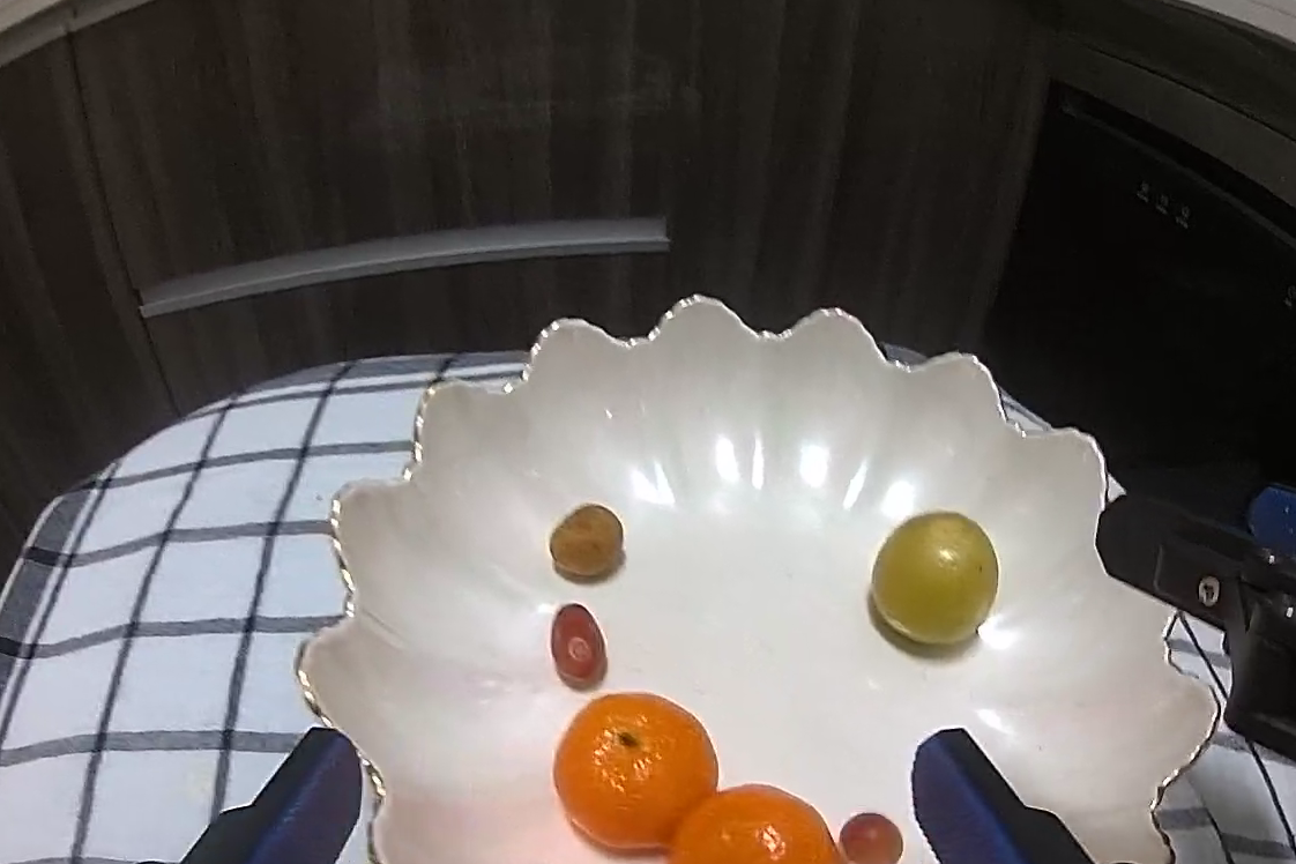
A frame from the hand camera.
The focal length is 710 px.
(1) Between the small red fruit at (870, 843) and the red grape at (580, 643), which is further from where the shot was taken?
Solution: red grape
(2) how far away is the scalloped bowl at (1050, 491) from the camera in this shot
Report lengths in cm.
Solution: 25
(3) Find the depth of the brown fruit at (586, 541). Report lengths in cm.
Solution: 26
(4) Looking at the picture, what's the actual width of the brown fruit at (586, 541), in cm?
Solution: 3
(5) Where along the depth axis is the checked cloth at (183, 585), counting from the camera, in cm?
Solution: 27
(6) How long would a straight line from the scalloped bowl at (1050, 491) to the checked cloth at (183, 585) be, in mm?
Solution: 365
